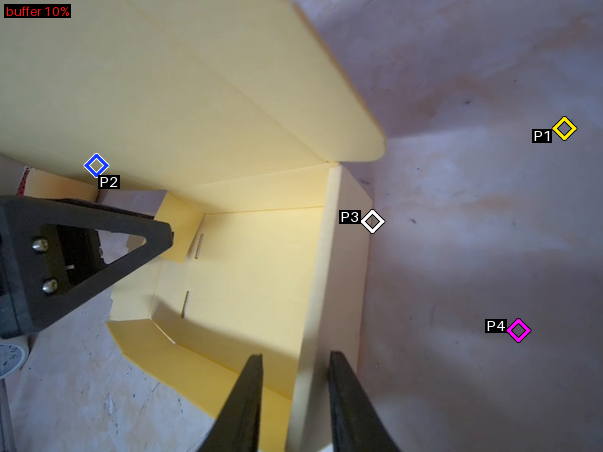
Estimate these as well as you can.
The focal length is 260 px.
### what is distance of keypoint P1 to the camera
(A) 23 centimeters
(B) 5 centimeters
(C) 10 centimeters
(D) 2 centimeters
C

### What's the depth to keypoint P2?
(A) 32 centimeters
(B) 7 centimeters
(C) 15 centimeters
C

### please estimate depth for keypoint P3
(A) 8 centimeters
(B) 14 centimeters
B

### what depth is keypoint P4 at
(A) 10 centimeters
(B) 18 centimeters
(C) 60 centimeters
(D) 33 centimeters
A

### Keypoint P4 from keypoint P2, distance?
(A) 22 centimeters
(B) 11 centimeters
A

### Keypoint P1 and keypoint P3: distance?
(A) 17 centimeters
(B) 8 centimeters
B

